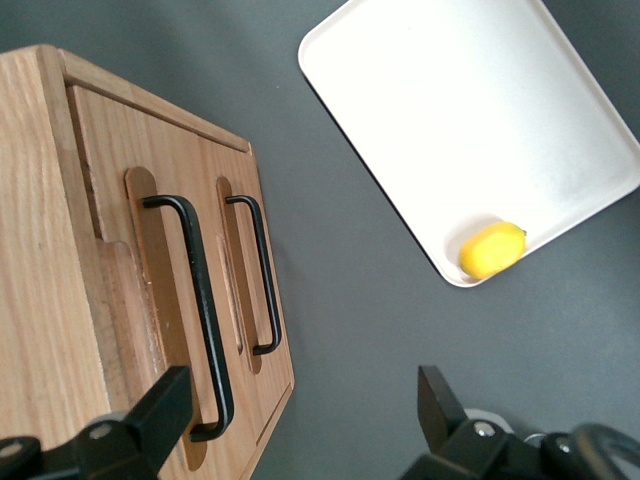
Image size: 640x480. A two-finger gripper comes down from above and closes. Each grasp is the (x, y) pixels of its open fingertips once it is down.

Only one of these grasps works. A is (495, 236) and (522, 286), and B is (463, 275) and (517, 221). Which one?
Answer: B

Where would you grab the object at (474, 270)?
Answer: [[474, 223], [504, 271]]

